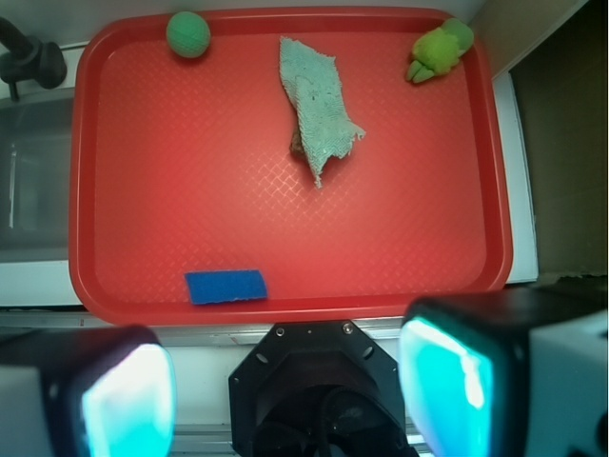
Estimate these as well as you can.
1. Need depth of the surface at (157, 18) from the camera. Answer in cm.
30 centimetres
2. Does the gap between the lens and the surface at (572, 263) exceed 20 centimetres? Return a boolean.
true
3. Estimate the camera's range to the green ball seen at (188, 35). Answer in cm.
28 centimetres
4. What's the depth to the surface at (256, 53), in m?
0.30 metres
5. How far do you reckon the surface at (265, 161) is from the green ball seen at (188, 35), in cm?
14 centimetres
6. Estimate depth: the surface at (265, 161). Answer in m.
0.30 metres
